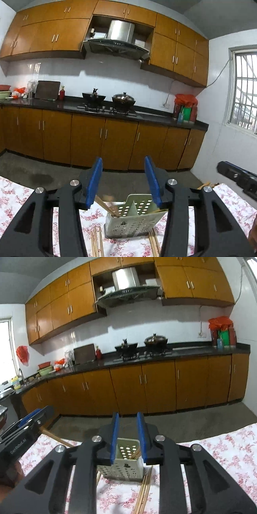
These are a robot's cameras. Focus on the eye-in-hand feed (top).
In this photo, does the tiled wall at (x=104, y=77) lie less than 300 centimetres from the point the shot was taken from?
yes
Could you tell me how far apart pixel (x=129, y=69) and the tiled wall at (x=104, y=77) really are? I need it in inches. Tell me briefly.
The actual distance between pixel (x=129, y=69) and the tiled wall at (x=104, y=77) is close to 16.3 inches.
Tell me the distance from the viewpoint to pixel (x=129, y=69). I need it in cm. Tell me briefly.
Measured from the camera, pixel (x=129, y=69) is 176.6 centimetres away.
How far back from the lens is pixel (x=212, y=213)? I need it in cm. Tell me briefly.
The depth of pixel (x=212, y=213) is 4.1 centimetres.
